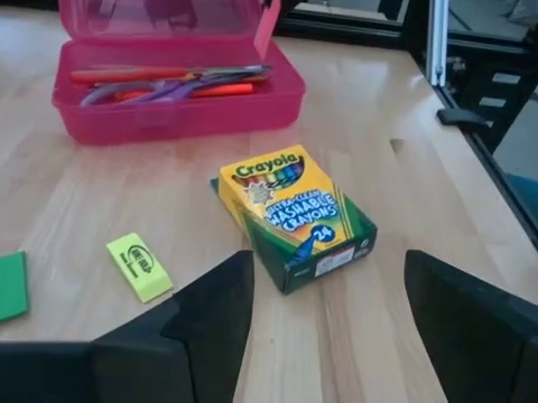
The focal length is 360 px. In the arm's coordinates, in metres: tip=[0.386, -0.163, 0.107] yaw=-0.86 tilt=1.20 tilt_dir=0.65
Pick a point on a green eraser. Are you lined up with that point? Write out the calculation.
Green eraser: pixel (6, 303)
Going straight down, the gripper lands: below the picture
Error right in the picture ~ -0.155 m
Error up in the picture ~ 0.039 m
Picture right, in the arm's axes = (cos(yaw), sin(yaw)) = (cos(-0.86), sin(-0.86)) = (0.652, -0.758)
Picture up, in the arm's axes = (-sin(yaw), cos(yaw)) = (0.758, 0.652)
Move = error right * picture right + error up * picture up = -0.155 * (0.652, -0.758) + 0.039 * (0.758, 0.652) = (-0.071, 0.143) m
Goal = tip + move = (0.386, -0.163) + (-0.071, 0.143) = (0.315, -0.020) m
Distance to move = sqrt((-0.071)**2 + 0.143**2) = 0.160 m
Lined up (within 0.02 m)? 0.160 >= 0.02, so no
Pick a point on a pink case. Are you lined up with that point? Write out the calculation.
Pink case: pixel (140, 33)
Going straight down, the gripper lands: below the picture
Error right in the picture ~ -0.178 m
Error up in the picture ~ 0.350 m
Picture right, in the arm's axes = (cos(yaw), sin(yaw)) = (cos(-0.86), sin(-0.86)) = (0.652, -0.758)
Picture up, in the arm's axes = (-sin(yaw), cos(yaw)) = (0.758, 0.652)
Move = error right * picture right + error up * picture up = -0.178 * (0.652, -0.758) + 0.350 * (0.758, 0.652) = (0.149, 0.363) m
Goal = tip + move = (0.386, -0.163) + (0.149, 0.363) = (0.535, 0.200) m
Distance to move = sqrt(0.149**2 + 0.363**2) = 0.392 m
Lined up (within 0.02 m)? 0.392 >= 0.02, so no
